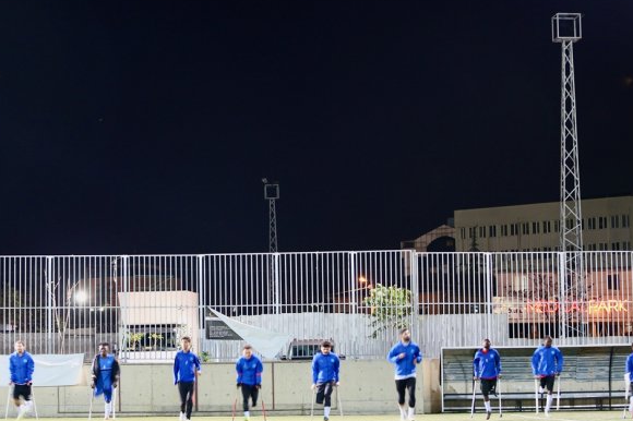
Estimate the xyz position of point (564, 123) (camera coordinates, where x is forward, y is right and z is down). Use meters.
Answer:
(53.74, 10.02, -3.50)

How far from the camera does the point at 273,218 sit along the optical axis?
227ft

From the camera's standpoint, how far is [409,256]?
32.5 meters

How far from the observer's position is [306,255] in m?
32.2

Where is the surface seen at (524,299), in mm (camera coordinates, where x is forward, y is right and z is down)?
(34016, 5319, 2277)

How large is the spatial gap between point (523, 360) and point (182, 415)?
9.42 m

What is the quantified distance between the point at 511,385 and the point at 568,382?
4.87ft

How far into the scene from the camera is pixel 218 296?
32.8 metres

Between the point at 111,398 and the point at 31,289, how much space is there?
3.83m

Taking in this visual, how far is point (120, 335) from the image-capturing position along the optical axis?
1301 inches

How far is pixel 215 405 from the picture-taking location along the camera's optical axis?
32.6 m

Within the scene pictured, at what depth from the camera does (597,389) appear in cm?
3371

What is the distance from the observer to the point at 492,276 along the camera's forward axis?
1293 inches

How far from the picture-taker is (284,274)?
107 feet

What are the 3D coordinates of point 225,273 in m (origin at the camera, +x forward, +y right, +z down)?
(32.66, -2.25, 1.55)

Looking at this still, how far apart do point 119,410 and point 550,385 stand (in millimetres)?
10513

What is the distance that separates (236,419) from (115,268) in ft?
17.2

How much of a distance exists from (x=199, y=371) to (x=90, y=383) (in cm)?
475
